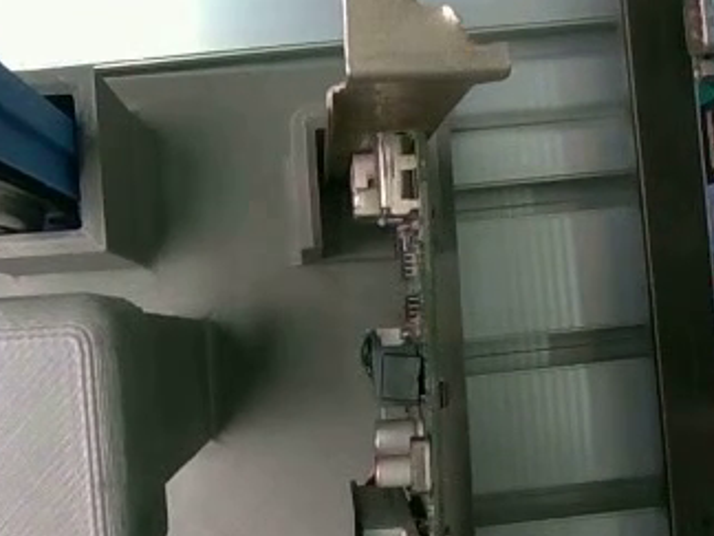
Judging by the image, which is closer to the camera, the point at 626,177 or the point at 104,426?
the point at 104,426

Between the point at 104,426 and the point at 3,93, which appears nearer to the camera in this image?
the point at 104,426

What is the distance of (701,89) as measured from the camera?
210 millimetres

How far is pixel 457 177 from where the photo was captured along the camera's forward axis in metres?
0.226

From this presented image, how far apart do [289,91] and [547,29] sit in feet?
0.222

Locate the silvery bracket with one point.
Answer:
[399,45]

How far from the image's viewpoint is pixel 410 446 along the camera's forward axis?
0.495 ft

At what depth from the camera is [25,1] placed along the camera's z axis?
227 mm

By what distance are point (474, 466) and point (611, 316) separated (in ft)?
0.171

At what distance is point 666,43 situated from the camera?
21.5cm

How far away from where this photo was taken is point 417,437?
0.151m

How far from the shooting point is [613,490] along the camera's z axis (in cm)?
22.0

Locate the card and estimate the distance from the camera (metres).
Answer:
(422,475), 0.148 metres

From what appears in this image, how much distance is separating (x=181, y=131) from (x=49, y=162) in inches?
2.33

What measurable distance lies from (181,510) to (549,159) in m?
0.129

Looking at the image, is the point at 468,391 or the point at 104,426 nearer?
the point at 104,426

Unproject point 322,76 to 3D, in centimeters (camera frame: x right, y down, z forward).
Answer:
(-0.9, -4.8, 22.3)

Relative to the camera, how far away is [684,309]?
210 millimetres

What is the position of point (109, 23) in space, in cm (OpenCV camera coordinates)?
(-6.3, -6.2, 22.7)
